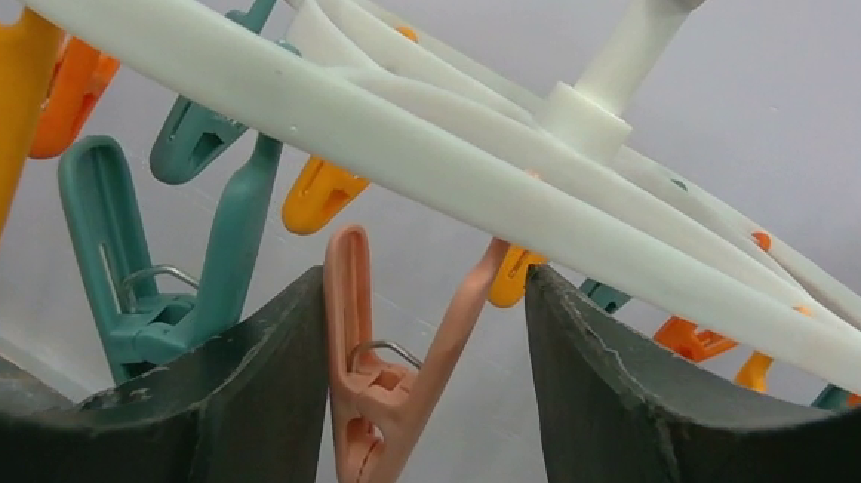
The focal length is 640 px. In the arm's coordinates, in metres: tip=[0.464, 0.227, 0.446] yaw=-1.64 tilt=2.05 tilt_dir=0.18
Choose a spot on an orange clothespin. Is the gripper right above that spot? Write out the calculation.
Orange clothespin: at (386, 394)
Going straight down, the gripper lands at: (430, 275)
Offset right in the image ≈ -0.001 m
Offset up in the image ≈ -0.022 m
Image right, in the arm's axes = (cos(yaw), sin(yaw)) = (cos(-1.64), sin(-1.64)) = (-0.069, -0.998)
Image up, in the arm's axes = (-sin(yaw), cos(yaw)) = (0.998, -0.069)
Move = offset right × image right + offset up × image up = -0.001 × (-0.069, -0.998) + (-0.022) × (0.998, -0.069) = (-0.022, 0.003) m
Goal = tip + move = (0.464, 0.227) + (-0.022, 0.003) = (0.442, 0.230) m
Distance to move = √((-0.022)² + 0.003²) = 0.022 m
Lined up (within 0.02 m)? 0.022 ≥ 0.02, so no
